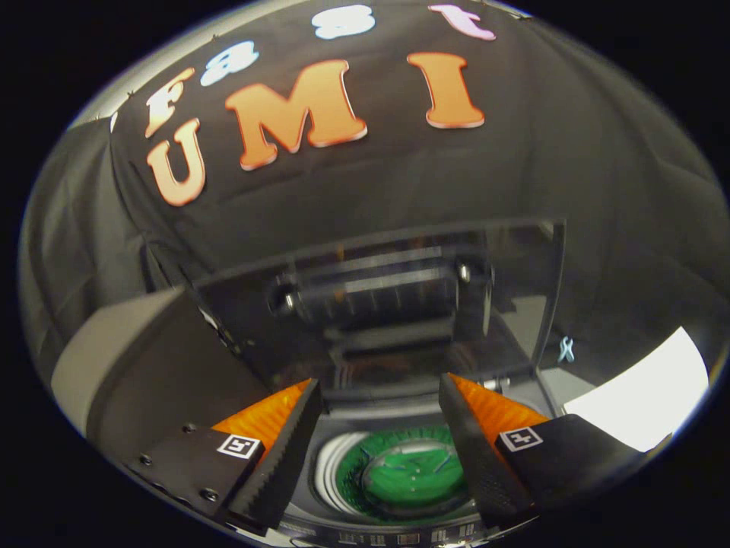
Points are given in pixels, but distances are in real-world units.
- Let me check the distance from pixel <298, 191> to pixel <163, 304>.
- 545 millimeters
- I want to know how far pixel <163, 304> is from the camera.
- 235 millimeters
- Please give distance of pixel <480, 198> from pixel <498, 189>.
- 65 millimeters
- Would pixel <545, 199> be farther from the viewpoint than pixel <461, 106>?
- yep
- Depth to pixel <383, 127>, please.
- 550 millimeters
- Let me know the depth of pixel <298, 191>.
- 675 millimeters
